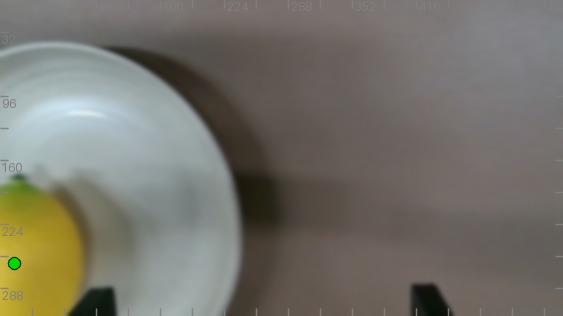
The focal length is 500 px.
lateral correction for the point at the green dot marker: left
